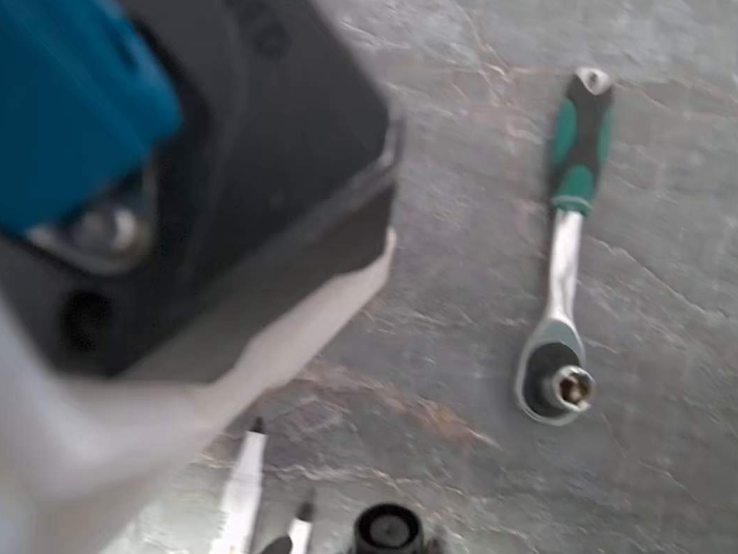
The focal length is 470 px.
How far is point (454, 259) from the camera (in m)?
0.215
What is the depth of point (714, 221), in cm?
22.0
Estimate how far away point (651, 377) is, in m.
0.205
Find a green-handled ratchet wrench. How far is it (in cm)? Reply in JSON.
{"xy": [554, 385], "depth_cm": 18.2}
